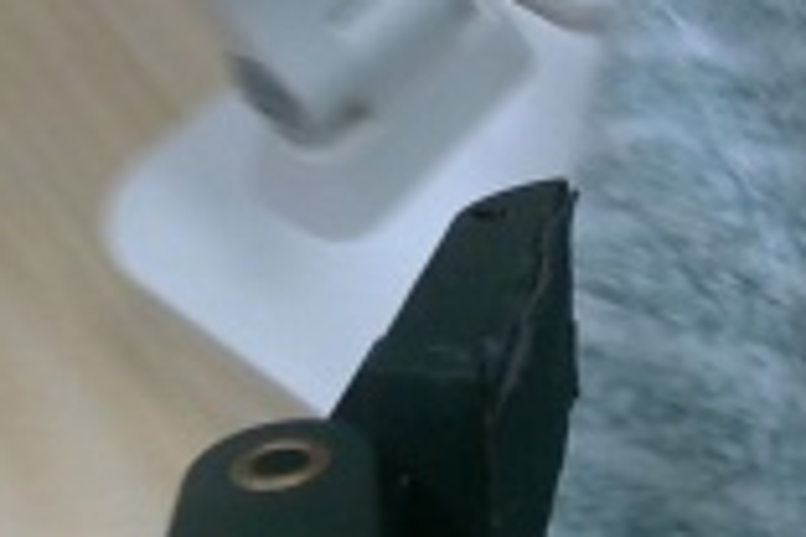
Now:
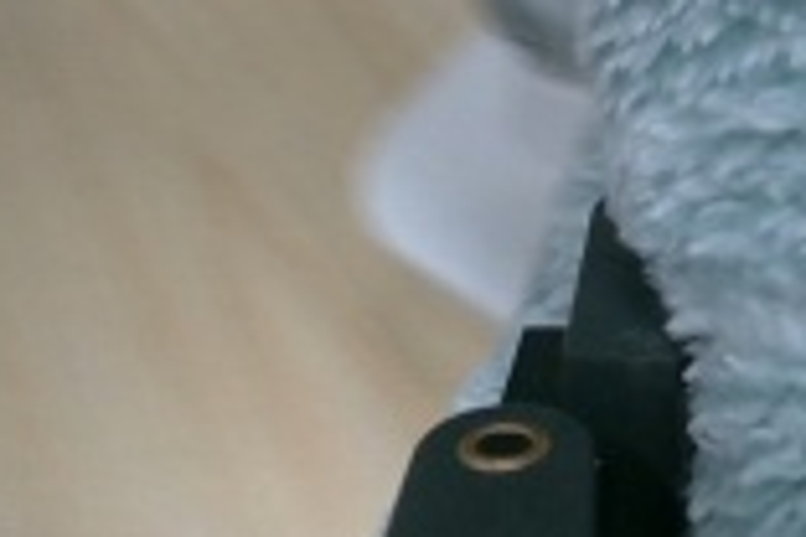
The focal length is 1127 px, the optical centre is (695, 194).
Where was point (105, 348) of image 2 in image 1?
out of view
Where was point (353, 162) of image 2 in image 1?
[95, 193]
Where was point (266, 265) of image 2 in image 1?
out of view
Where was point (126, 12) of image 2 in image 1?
out of view
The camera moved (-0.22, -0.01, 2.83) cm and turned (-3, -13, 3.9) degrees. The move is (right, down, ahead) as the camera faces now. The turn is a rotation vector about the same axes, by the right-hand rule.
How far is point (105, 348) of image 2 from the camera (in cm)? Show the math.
Match in image 1: out of view, so can't triangulate
Depth ≈ 16.3 cm
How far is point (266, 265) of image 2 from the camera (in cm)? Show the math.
Match in image 1: out of view, so can't triangulate
Depth ≈ 16.6 cm
